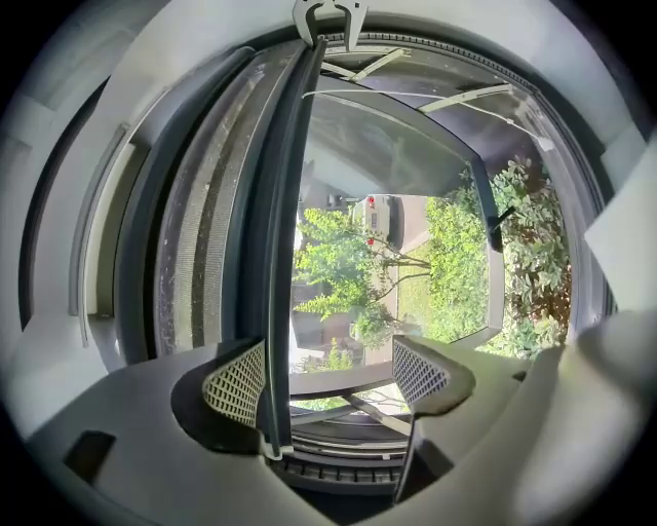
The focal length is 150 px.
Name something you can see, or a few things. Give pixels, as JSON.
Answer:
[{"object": "bar", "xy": [274, 308]}]

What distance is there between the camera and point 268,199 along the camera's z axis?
0.352ft

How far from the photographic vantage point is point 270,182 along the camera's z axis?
109mm

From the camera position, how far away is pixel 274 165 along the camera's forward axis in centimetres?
11.0
